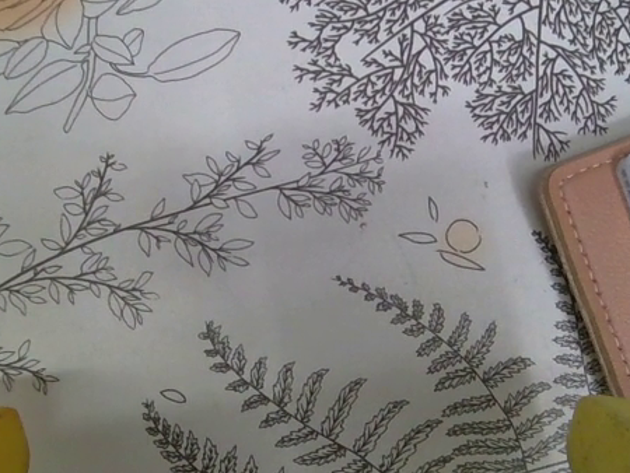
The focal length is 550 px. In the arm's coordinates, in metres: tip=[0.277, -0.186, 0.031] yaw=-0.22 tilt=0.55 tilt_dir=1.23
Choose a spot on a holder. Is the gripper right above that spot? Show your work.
Holder: pixel (618, 270)
Where the gripper would land: (289, 407)
Error right in the picture ≈ 0.067 m
Error up in the picture ≈ 0.026 m
Picture right, in the arm's axes = (cos(yaw), sin(yaw)) = (cos(-0.22), sin(-0.22)) = (0.976, -0.218)
Picture up, in the arm's axes = (-sin(yaw), cos(yaw)) = (0.218, 0.976)
Move = error right * picture right + error up * picture up = 0.067 * (0.976, -0.218) + 0.026 * (0.218, 0.976) = (0.071, 0.011) m
Target = tip + move = (0.277, -0.186) + (0.071, 0.011) = (0.348, -0.175) m
Distance to move = sqrt(0.071^2 + 0.011^2) = 0.072 m
Lined up (within 0.02 m)? 0.072 >= 0.02, so no
